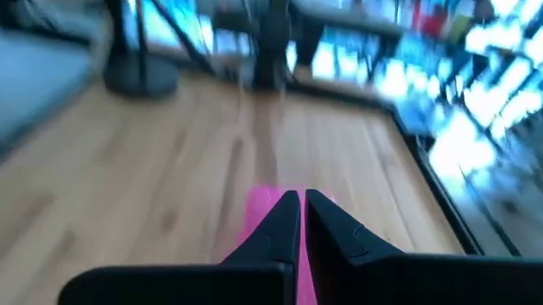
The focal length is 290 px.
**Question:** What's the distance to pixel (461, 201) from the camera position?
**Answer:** 53.8 centimetres

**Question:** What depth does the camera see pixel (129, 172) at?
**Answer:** 43.3 centimetres

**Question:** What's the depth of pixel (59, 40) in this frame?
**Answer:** 66.4 centimetres

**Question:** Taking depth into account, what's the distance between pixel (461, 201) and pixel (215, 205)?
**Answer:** 45.0 centimetres

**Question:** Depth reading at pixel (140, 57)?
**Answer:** 62.5 centimetres

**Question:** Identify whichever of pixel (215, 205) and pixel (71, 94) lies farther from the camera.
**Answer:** pixel (71, 94)

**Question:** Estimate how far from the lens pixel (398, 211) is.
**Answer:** 50.5 centimetres

